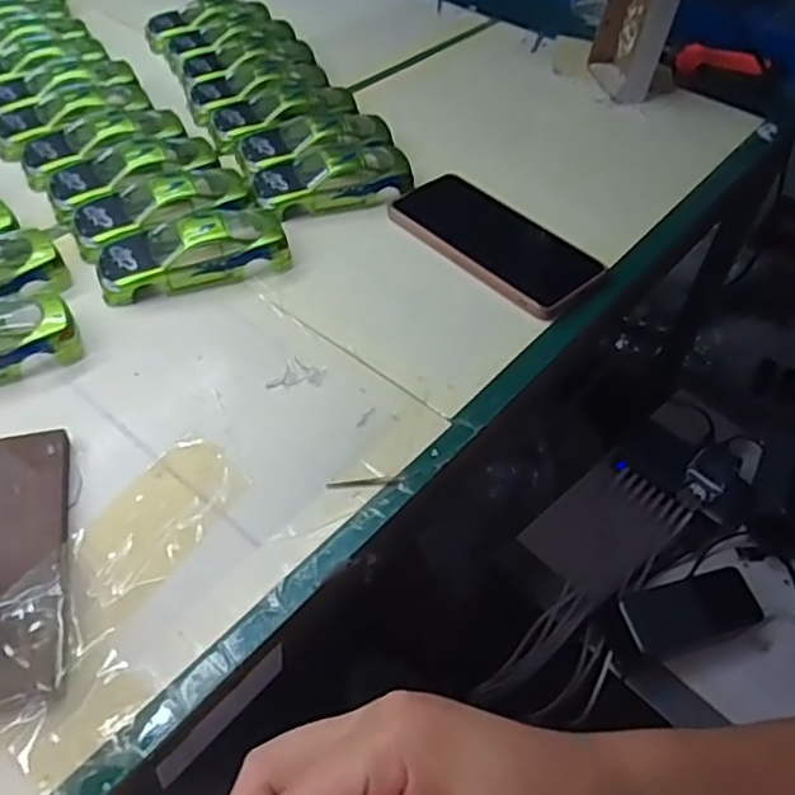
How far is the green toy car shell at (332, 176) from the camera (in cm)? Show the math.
Edges: (254, 196), (409, 162)
Actual size: about 12.6 cm
Apparent size = sqrt((409 - 254)^2 + (196 - 162)^2) = 159 px
Focal length: about 730 px
Depth = focal length * actual size / apparent size = 730 * 12.6 / 159 = 57.8 cm
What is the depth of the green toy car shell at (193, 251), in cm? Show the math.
Edges: (97, 274), (284, 230)
Actual size: about 13.5 cm
Apparent size = sqrt((284 - 97)^2 + (274 - 230)^2) = 192 px
Depth = focal length * actual size / apparent size = 730 * 13.5 / 192 = 51.3 cm
